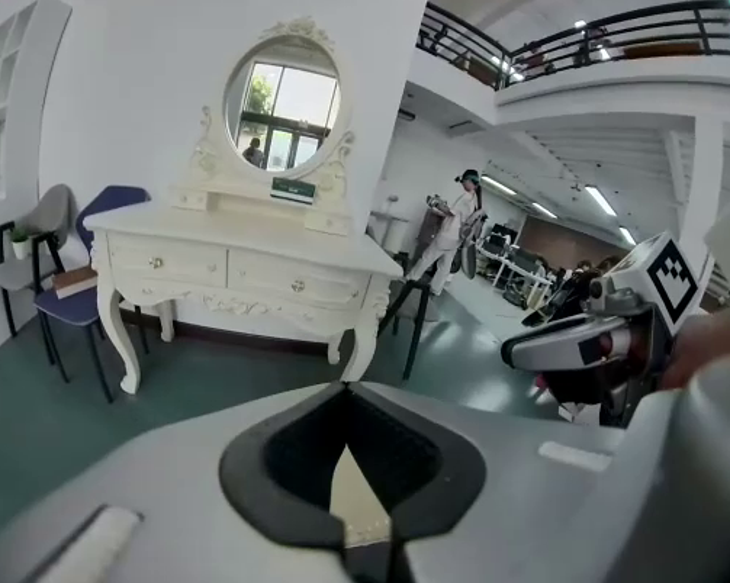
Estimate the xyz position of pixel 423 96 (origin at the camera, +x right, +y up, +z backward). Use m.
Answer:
(0.753, 2.321, -2.055)

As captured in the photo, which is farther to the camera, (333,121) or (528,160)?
(528,160)

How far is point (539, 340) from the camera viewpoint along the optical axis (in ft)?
0.507

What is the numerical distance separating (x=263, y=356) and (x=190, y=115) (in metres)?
1.200

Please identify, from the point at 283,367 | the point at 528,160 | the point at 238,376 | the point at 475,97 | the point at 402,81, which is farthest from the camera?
the point at 528,160

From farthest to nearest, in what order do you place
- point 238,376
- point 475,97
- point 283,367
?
point 475,97 → point 283,367 → point 238,376

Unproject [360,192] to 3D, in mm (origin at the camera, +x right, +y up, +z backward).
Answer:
(-14, 429, -889)

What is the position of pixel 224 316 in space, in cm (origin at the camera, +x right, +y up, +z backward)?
(-73.5, -14.1, -101.0)

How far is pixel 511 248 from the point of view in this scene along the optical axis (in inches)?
210.87

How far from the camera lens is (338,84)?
0.639 meters

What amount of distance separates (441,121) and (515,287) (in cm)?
413.3

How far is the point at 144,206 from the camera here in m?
0.518

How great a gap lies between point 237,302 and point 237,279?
0.232 ft

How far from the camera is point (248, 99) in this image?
59.7cm

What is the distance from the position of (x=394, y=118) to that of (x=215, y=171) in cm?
77.2

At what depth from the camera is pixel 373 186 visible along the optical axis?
89.7 centimetres

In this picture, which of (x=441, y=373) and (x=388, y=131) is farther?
(x=441, y=373)

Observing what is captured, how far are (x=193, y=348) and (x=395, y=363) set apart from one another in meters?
1.220

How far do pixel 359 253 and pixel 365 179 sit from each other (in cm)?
40.4

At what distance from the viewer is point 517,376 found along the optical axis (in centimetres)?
171.6

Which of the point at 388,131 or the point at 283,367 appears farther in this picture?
the point at 283,367

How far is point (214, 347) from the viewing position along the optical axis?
101.5cm

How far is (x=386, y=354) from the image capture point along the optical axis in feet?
4.874
